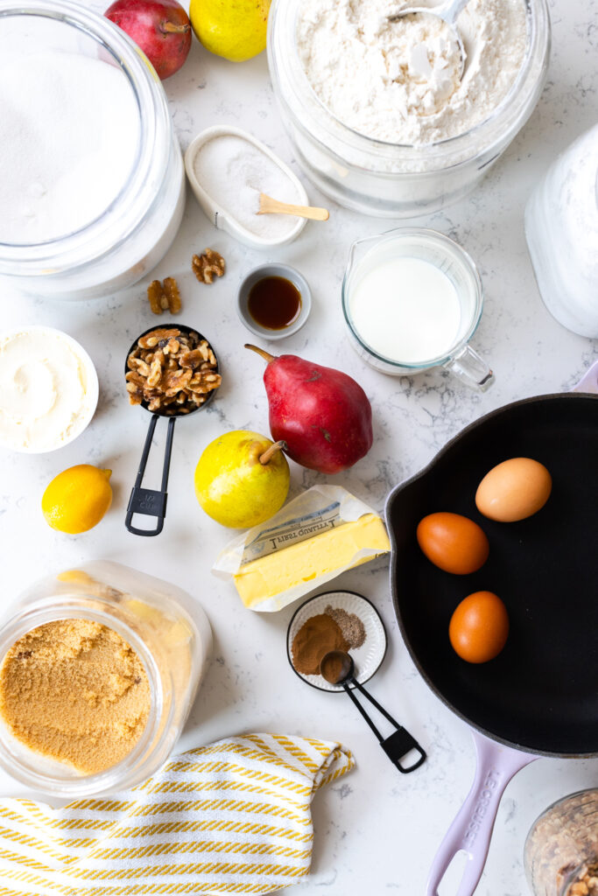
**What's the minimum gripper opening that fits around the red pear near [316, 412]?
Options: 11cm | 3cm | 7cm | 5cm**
7cm

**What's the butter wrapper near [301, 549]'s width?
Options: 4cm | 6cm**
6cm

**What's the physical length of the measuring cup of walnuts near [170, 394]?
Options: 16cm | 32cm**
16cm

